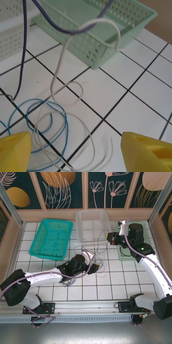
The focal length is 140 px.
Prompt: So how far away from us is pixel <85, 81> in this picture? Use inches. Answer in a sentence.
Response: The depth is 12.1 inches.

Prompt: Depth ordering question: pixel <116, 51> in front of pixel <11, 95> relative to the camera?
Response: no

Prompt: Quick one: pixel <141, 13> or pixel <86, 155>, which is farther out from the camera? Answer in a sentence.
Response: Pixel <141, 13> is further.

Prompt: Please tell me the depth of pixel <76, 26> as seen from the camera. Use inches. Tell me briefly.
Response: Close to 11.2 inches.

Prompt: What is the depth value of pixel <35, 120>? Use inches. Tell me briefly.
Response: 9.1 inches, roughly.

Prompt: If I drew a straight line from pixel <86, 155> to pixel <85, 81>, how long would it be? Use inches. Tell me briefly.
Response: Looks like 5.7 inches.

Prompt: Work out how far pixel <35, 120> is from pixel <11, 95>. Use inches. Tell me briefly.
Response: Estimated: 2.7 inches.

